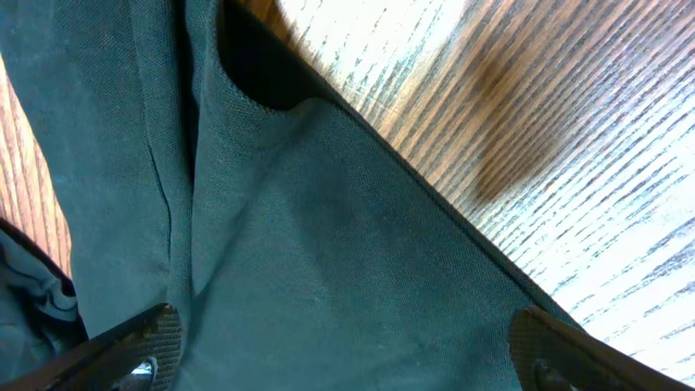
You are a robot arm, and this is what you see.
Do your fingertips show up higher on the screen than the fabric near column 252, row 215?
no
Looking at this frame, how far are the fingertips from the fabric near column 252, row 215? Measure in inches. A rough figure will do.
3
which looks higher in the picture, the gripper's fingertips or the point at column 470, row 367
the gripper's fingertips
